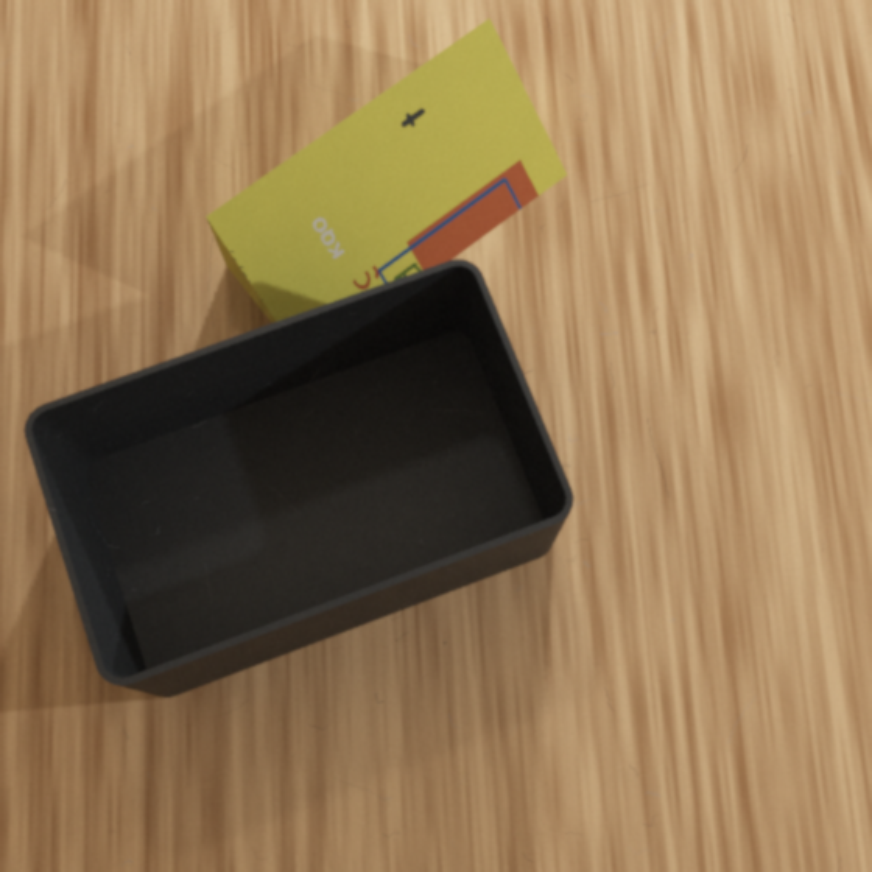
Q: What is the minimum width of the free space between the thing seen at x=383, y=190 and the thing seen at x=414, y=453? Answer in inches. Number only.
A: 0.2
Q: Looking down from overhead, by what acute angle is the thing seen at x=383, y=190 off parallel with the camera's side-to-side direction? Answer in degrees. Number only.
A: 38
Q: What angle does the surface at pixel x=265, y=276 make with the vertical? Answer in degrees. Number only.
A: 49
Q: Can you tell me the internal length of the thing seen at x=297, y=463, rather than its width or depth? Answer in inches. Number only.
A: 5.8
